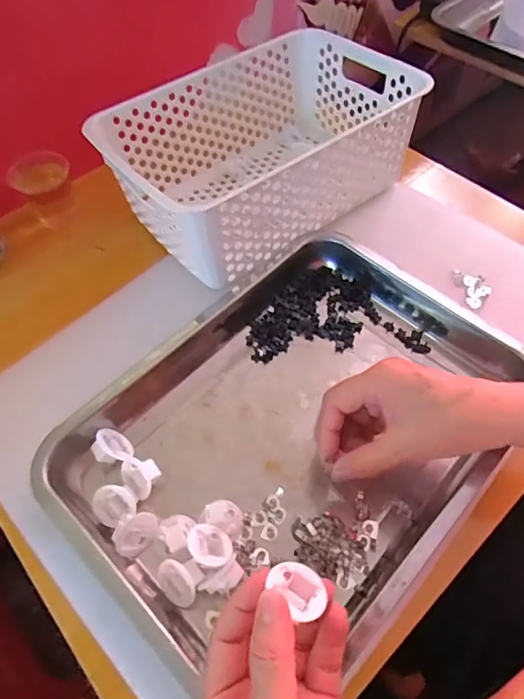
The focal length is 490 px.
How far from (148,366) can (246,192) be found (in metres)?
0.179

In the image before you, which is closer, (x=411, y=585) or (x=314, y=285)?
(x=411, y=585)

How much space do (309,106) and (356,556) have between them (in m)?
0.554

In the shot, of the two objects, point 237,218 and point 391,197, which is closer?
point 237,218

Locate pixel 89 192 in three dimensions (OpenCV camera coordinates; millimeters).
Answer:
(-210, -192, 601)

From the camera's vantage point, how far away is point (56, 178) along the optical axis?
0.582m

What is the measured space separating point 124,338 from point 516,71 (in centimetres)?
67.0

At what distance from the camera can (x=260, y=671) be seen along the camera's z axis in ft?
0.762

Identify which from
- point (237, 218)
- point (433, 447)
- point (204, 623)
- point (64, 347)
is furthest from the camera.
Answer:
point (64, 347)

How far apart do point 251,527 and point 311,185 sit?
1.060ft

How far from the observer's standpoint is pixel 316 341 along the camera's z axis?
1.574ft

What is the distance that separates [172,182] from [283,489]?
15.96 inches

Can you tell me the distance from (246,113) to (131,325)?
314 mm

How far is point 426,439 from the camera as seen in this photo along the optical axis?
0.316 meters

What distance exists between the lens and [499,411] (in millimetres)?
316

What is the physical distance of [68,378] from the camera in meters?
0.488

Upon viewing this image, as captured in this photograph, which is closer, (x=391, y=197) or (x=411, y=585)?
(x=411, y=585)

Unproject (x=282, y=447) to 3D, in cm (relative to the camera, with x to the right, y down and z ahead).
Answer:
(1.8, 8.5, 42.2)

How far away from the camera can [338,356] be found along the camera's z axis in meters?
0.470

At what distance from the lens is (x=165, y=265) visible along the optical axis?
20.88 inches

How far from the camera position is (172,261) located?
53.1 cm

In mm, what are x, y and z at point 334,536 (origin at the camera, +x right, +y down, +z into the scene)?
(56, 144, 375)

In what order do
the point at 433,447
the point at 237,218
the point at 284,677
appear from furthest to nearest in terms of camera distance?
1. the point at 237,218
2. the point at 433,447
3. the point at 284,677
